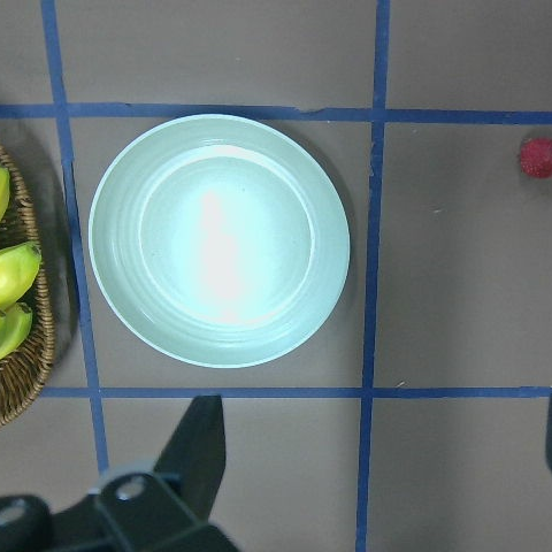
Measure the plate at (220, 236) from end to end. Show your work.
Physical size ~ 19.5 cm
Opposite edges: (89, 241), (349, 241)
Apparent size = 349 - 89 = 260 px
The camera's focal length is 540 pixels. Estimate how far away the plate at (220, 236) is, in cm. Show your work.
Depth = focal length * physical size / apparent size = 540 * 19.5 / 260 = 40.5 cm
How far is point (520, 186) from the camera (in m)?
0.427
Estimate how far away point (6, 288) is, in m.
0.371
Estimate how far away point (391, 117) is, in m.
0.409
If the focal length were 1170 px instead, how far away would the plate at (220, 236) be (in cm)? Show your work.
Depth = focal length * physical size / apparent size = 1170 * 19.5 / 260 = 87.8 cm
